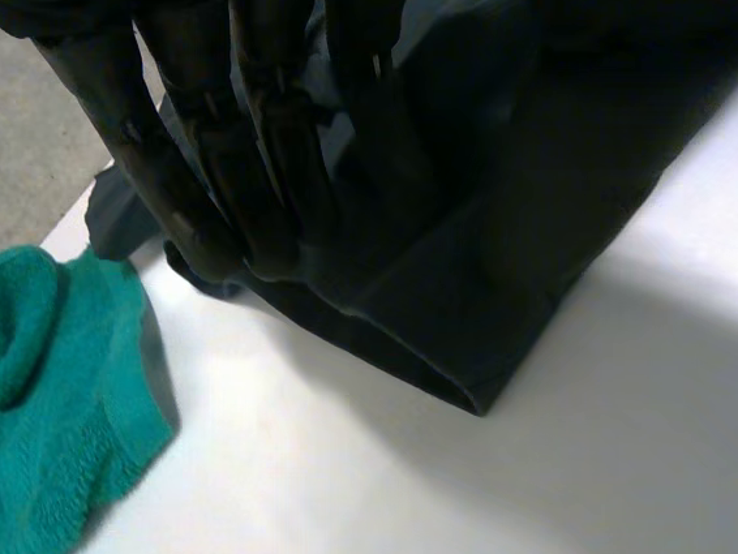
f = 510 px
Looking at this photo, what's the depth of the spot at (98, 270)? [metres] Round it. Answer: 0.34
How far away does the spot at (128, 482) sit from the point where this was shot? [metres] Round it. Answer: 0.19
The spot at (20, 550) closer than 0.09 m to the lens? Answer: No
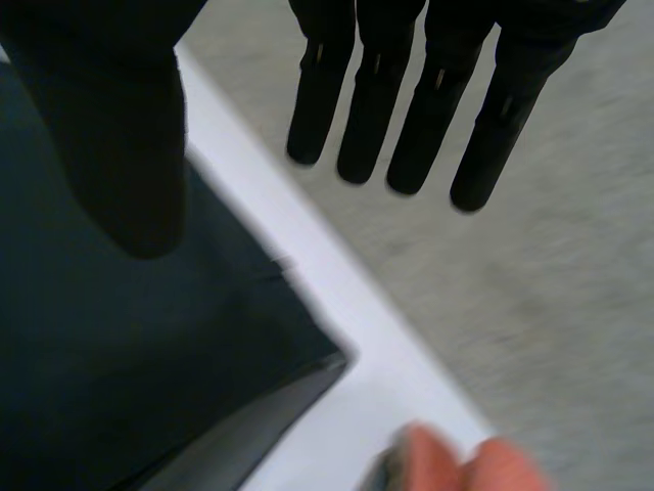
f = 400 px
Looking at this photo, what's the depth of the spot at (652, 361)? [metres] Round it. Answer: 0.51
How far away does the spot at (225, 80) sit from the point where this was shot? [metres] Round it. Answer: 0.75
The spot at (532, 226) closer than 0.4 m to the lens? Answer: No
